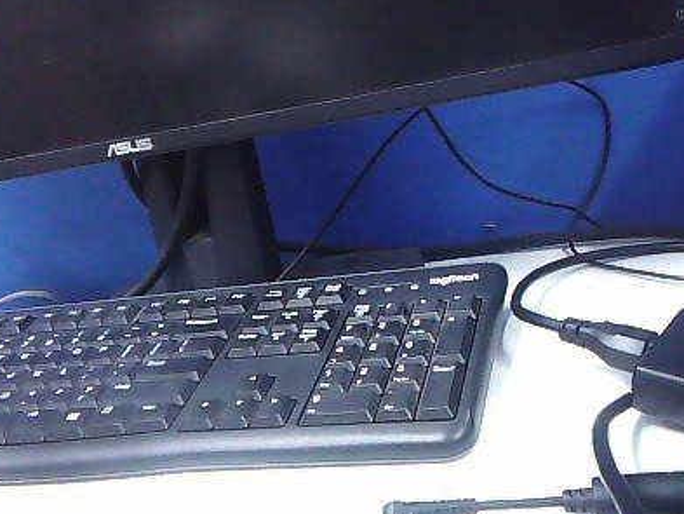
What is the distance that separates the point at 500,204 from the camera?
1.911 ft

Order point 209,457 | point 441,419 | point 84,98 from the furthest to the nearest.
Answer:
point 84,98
point 209,457
point 441,419

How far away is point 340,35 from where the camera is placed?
0.413m

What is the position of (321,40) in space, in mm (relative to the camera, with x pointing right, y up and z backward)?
(-11, 113, -417)

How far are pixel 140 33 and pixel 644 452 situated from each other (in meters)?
0.333

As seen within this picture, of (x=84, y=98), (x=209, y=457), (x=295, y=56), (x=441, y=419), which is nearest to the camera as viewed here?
(x=441, y=419)

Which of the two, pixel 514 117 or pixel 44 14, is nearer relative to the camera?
pixel 44 14

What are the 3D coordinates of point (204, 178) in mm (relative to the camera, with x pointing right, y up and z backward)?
(-87, 50, -514)

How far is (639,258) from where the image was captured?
502 mm

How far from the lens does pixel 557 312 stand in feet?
1.498

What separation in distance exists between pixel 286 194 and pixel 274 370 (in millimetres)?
230

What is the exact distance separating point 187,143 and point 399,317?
158mm

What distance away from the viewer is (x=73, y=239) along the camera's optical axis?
68.3 centimetres

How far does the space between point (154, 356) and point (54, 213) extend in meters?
0.267

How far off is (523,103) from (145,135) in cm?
25.7

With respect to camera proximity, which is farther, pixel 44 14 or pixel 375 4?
pixel 44 14

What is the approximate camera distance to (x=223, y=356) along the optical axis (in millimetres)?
447

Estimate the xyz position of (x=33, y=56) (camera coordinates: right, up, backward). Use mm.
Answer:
(-173, 113, -465)

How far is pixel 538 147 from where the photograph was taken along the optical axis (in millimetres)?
559

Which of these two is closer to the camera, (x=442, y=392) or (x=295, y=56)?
(x=442, y=392)

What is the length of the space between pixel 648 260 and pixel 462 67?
0.194m

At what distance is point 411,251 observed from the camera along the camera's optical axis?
1.917 ft

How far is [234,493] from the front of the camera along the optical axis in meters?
0.366
